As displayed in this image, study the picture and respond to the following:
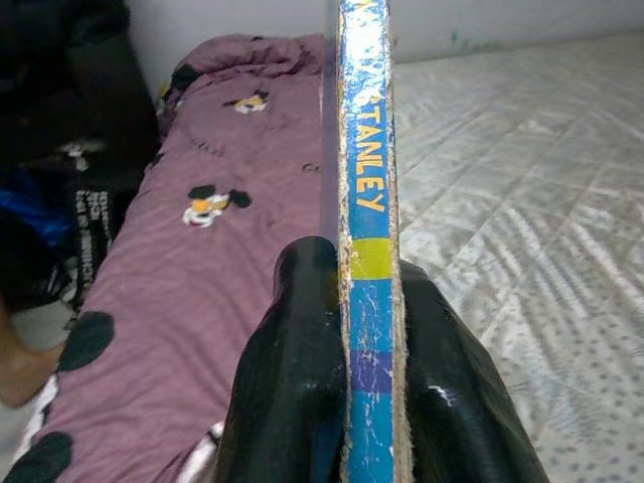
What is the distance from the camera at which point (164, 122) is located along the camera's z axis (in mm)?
1270

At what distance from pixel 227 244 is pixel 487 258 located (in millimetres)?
385

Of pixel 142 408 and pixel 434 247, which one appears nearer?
pixel 142 408

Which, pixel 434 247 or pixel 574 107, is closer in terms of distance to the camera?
pixel 434 247

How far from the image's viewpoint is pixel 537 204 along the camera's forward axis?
656mm

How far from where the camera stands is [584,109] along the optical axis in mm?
894

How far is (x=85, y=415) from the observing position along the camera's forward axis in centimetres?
43.1

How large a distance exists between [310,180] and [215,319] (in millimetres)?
331

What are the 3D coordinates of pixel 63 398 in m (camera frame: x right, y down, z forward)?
(-0.292, 0.180, 0.456)

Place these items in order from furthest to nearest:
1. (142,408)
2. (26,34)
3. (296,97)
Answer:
(296,97) → (26,34) → (142,408)

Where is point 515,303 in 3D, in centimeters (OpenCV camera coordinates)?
(24.0, 8.1, 51.0)

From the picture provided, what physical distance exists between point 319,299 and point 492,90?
3.669 ft

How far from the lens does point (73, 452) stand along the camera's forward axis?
0.400 m

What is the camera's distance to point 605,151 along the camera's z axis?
29.69 inches

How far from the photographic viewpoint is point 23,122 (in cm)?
96.1

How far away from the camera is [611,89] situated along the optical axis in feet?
3.143

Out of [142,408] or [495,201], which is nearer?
[142,408]

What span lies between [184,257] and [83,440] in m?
0.278

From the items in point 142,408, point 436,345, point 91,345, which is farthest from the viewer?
point 91,345

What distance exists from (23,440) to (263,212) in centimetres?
42.0

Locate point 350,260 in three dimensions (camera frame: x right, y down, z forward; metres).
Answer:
(0.004, 0.003, 0.068)

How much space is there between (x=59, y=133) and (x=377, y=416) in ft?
3.837

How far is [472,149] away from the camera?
815mm
